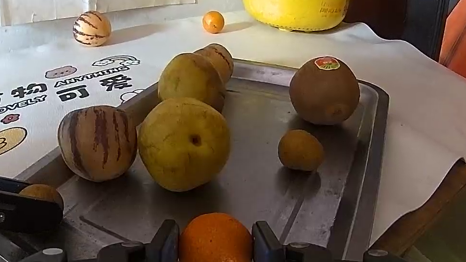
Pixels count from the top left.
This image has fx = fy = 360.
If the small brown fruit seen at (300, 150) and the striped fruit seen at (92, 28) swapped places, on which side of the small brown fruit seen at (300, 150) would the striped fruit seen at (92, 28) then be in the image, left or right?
right
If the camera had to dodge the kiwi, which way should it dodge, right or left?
left
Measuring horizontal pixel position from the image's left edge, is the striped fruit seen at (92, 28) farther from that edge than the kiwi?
no
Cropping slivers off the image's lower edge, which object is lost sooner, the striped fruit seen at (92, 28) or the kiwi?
the kiwi
